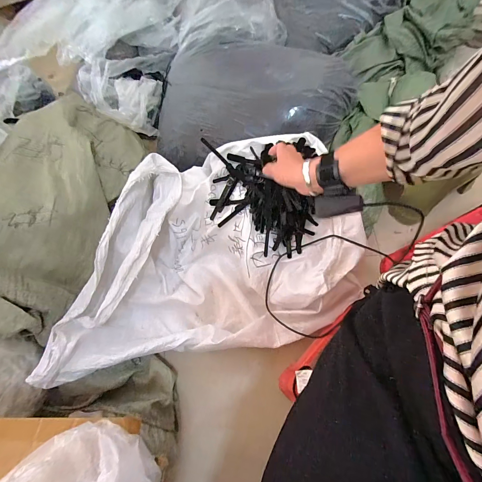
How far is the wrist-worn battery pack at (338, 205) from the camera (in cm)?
43.2
